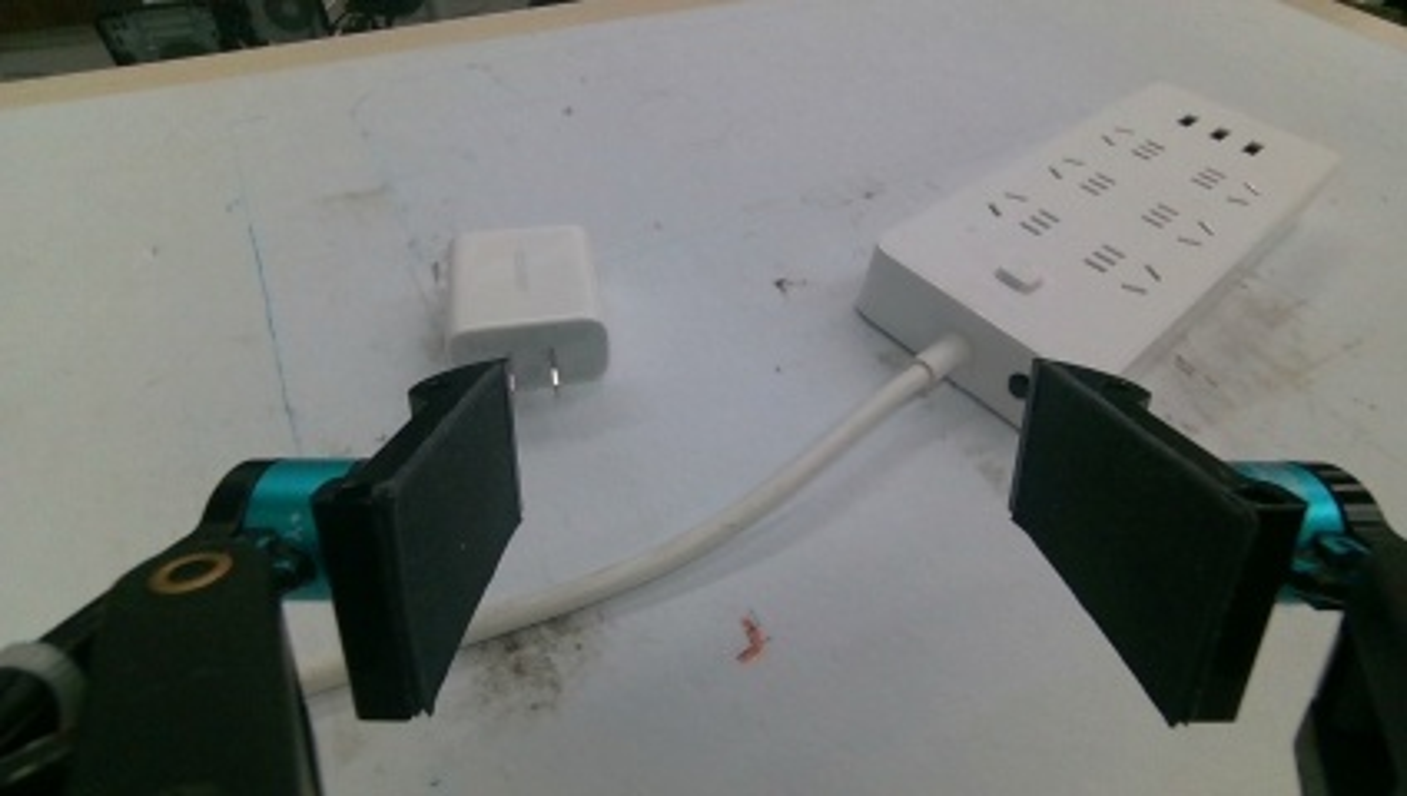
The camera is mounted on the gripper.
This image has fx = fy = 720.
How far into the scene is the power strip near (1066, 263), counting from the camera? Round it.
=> I'd estimate 23 cm.
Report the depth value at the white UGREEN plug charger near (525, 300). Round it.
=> Looks like 21 cm.
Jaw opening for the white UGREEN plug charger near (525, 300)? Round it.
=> About 4 cm.
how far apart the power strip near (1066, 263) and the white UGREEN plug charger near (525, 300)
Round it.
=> 17 cm
